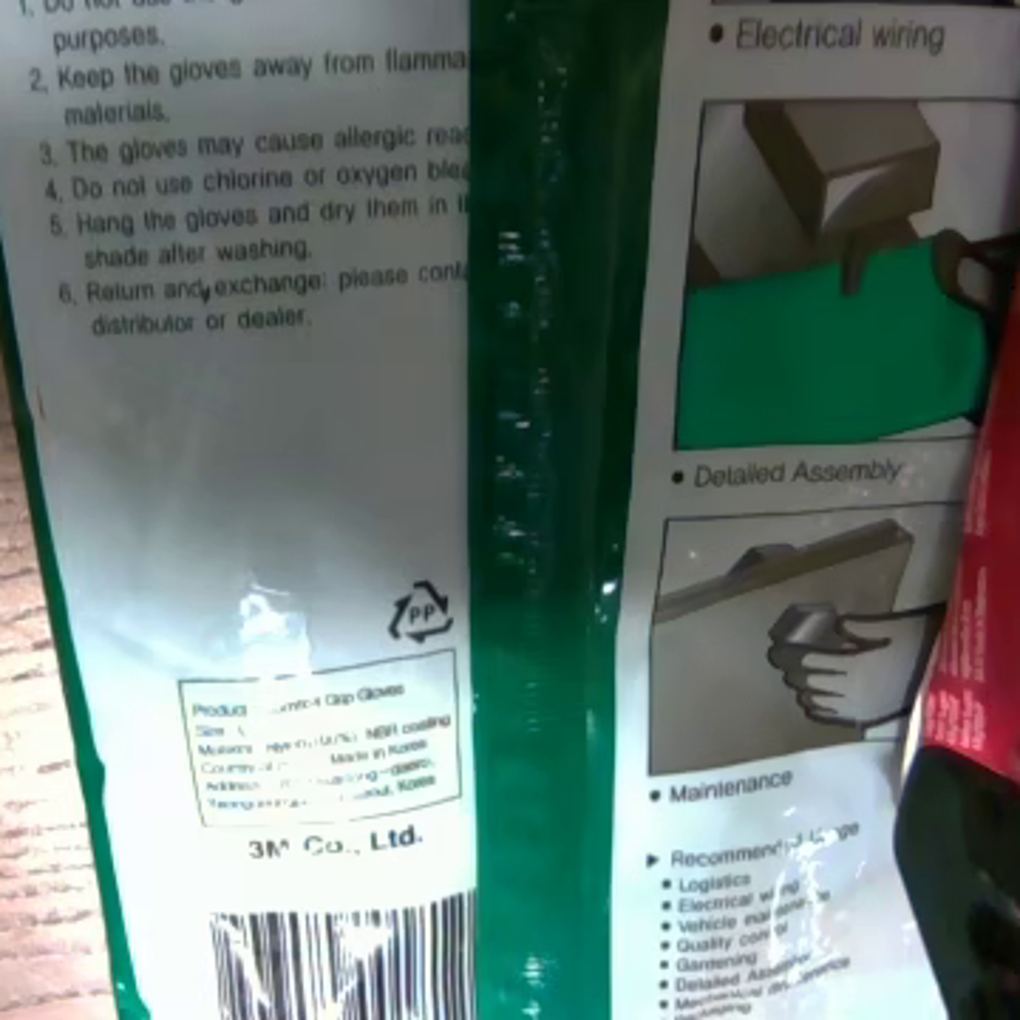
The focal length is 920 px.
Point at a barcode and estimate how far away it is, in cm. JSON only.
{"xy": [364, 964], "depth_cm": 12.9}
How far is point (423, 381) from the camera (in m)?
0.10
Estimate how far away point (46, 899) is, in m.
0.15
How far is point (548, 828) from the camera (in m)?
0.13
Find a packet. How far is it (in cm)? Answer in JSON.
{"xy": [219, 143], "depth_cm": 9.2}
